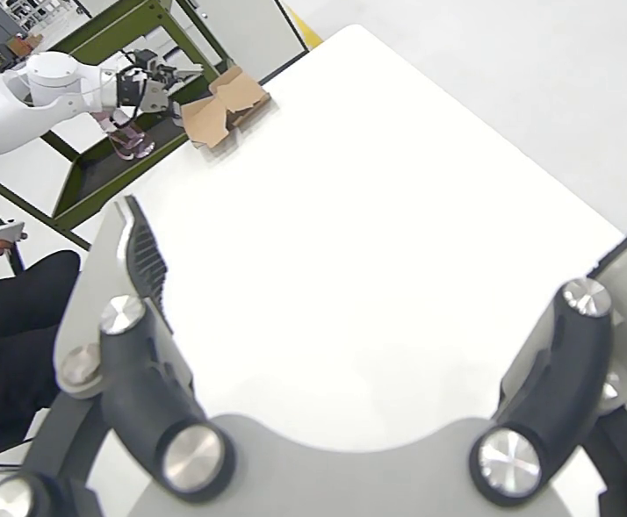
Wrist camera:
Q1. Of pixel (252, 167) and pixel (619, 272), which has the smaller depth?
A1. Of the two, pixel (252, 167) and pixel (619, 272), the one nearest the camera is pixel (619, 272).

Q2. Checking: how far is pixel (30, 161) from my camera right now in metres?
A2. From where the picture was taken, pixel (30, 161) is about 2.904 m away.

Q3. Camera-to-pixel (311, 1) range in metres?
A3. Pixel (311, 1) is at a depth of 2.349 m.

Q4. Pixel (592, 304): less than 0.03 m from camera?
A4. No

Q5. Range to pixel (145, 365) in metres?
A5. Measured from the camera, pixel (145, 365) is 0.079 m away.

Q6. From this vantage point, how far off is pixel (475, 290) in metres?
A6. The image puts pixel (475, 290) at a depth of 0.341 m.

Q7. How distant is pixel (252, 167) from pixel (592, 304) in metres?
A7. The real-world distance between pixel (592, 304) and pixel (252, 167) is approximately 0.579 m.

